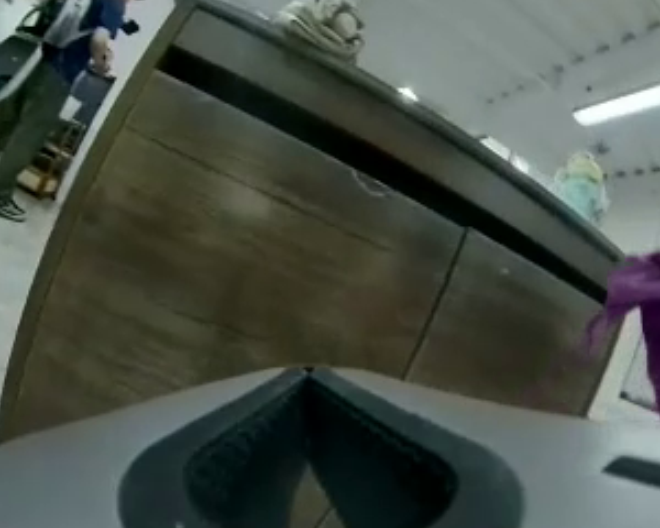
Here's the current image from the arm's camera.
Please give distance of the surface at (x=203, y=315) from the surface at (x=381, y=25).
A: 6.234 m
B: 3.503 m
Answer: B
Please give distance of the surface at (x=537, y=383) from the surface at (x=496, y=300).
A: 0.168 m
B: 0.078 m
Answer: A
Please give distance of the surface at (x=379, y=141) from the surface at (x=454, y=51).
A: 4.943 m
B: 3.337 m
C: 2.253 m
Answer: B
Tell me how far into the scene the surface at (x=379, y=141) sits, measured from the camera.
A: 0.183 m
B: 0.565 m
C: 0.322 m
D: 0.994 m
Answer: C
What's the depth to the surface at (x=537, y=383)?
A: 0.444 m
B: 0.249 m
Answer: A
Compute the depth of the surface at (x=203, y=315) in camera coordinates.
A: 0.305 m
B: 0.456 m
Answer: A
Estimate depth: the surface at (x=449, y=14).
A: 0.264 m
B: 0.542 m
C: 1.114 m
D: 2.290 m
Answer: D
